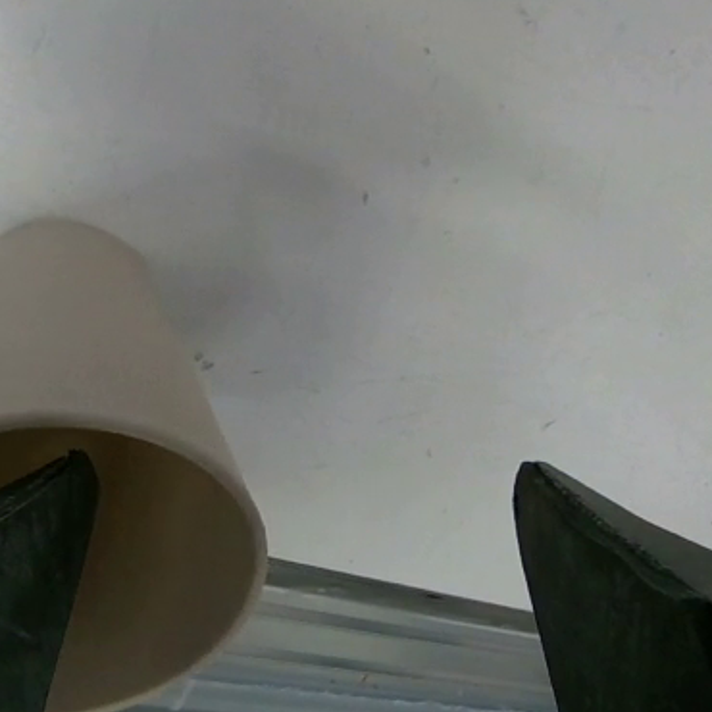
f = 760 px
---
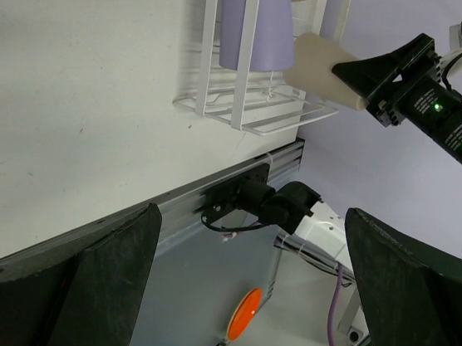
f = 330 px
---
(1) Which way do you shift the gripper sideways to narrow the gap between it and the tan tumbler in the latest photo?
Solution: right
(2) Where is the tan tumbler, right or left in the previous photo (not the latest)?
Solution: left
